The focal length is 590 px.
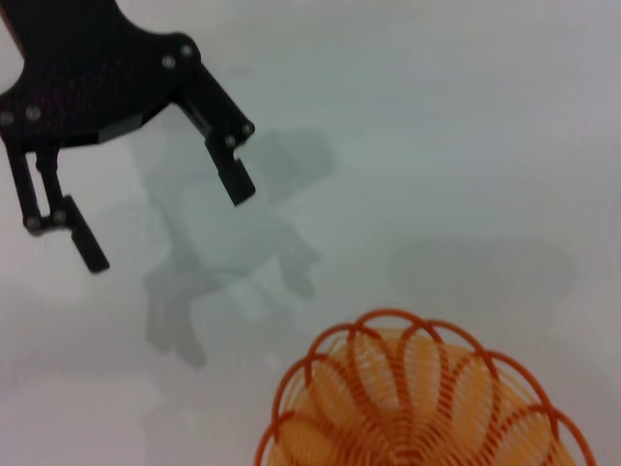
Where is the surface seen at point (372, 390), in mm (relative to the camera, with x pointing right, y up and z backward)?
(27, -75, -285)

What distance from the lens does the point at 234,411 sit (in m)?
0.310

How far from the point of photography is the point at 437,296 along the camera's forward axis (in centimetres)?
35.1

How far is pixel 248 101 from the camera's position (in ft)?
1.508

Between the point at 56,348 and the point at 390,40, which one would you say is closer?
the point at 56,348

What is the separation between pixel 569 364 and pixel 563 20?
13.25 inches

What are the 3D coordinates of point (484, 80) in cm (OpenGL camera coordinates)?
(13.4, 12.4, -47.5)

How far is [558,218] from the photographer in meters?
0.388

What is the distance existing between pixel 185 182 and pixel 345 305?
5.82 inches

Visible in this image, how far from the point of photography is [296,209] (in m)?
0.393

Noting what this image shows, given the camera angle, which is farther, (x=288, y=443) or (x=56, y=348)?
(x=56, y=348)

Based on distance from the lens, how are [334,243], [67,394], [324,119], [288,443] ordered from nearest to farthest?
1. [288,443]
2. [67,394]
3. [334,243]
4. [324,119]

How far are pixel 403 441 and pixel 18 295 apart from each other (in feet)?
0.785

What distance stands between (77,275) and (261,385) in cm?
13.7

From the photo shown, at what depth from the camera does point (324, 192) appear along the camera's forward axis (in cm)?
40.1

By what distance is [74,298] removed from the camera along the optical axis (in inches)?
13.87

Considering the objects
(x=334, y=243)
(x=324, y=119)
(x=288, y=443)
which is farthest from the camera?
(x=324, y=119)

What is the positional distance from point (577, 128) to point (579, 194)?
0.067 metres

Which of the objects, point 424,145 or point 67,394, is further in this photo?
point 424,145

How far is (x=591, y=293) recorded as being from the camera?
353 millimetres

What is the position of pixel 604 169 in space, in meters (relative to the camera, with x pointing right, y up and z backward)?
(0.201, 0.046, -0.414)

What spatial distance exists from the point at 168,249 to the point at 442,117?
226 millimetres

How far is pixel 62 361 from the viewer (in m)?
0.328
